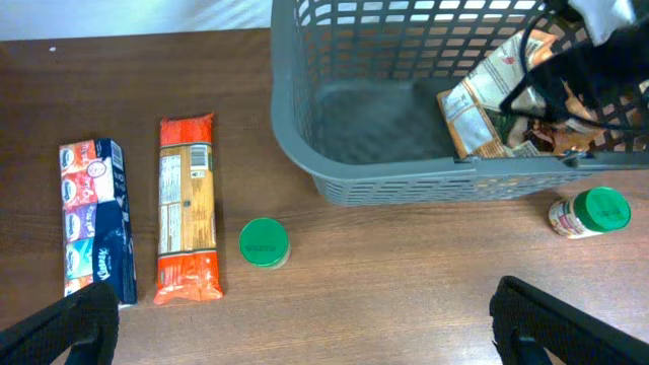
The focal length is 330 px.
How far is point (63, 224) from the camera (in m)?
0.483
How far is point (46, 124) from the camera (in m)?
0.584
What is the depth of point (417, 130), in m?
0.570
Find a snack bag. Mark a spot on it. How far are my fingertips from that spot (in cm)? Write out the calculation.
Where the fingertips would meet: pixel (321, 299), depth ~ 9.5 cm
Snack bag: pixel (188, 264), depth ~ 48.7 cm
Forward = object depth - fingertip depth = 48.7 - 9.5 = 39.2 cm
Right of the fingertips ~ -20.2 cm
Down from the fingertips ~ 8.6 cm
Distance = sqrt(forward**2 + right**2 + down**2) = sqrt(39.2**2 + (-20.2)**2 + 8.6**2) = 44.9 cm
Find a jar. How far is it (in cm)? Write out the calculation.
Pixel: (589, 214)
Opposite edges: (584, 192), (595, 234)
Size in the image = sqrt((595 - 584)**2 + (234 - 192)**2) = 43 px
Real size ~ 6.4 cm
Distance = focal length * real size / size in the image = 330 * 6.4 / 43 = 49.1 cm
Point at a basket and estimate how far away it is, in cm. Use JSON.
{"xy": [370, 55], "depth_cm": 53.1}
